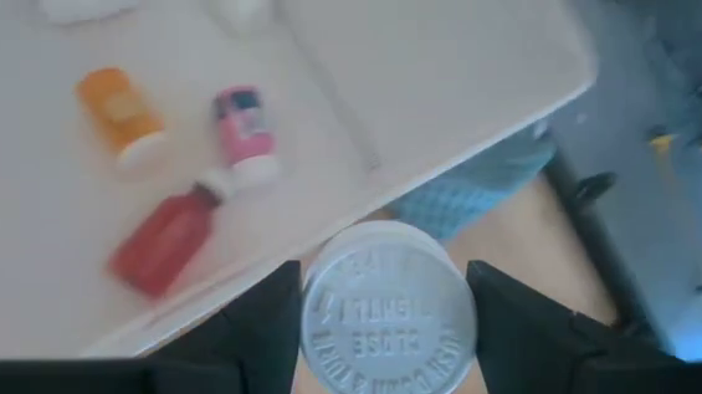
If the photo were mistakenly rotated 180 degrees and then flipped top-to-bottom, which side of centre would the red bottle seen at (152,259) be on, left or right?

right

If the red bottle seen at (152,259) had to be moved to sit on the centre marker, should it go right or left?

right

